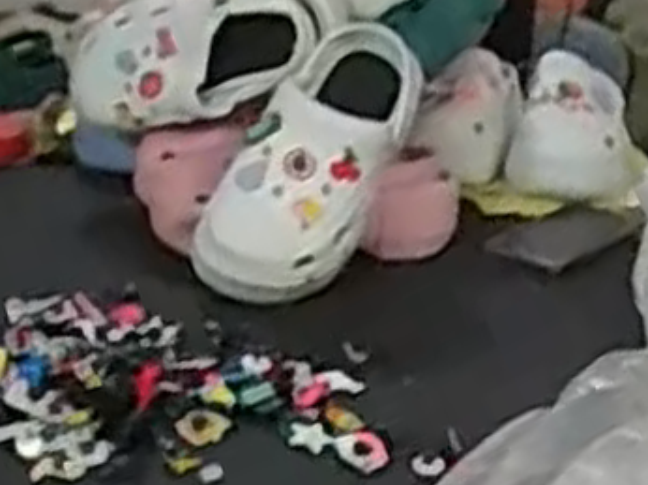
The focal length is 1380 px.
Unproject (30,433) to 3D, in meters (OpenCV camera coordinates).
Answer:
(-0.180, 0.117, 0.835)

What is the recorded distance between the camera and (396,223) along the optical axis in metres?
1.189

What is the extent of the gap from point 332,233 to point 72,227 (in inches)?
13.06

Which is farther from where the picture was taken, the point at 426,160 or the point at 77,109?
the point at 77,109

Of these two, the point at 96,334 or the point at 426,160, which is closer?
the point at 96,334

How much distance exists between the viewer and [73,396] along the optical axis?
875 mm

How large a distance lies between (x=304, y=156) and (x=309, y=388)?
0.206 metres

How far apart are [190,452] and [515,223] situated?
573 millimetres

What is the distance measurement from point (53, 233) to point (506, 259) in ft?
1.374

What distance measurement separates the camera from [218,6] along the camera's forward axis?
1167 millimetres

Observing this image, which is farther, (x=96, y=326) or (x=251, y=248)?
(x=251, y=248)

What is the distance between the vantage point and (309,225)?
104.1cm

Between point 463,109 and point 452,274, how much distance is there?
267 mm

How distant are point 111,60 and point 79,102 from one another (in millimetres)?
85

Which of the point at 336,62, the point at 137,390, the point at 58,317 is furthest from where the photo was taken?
the point at 336,62

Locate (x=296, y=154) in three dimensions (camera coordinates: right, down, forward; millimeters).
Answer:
(-21, -67, 1052)

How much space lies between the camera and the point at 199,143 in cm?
121.3

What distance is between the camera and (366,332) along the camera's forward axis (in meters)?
1.134

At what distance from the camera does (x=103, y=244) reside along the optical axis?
1.282m

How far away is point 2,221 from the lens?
1.317 m

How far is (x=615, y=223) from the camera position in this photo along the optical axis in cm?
124.9

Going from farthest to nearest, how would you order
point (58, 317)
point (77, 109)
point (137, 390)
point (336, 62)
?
point (77, 109)
point (336, 62)
point (58, 317)
point (137, 390)

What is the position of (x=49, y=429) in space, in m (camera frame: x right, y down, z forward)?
(-0.169, 0.115, 0.839)
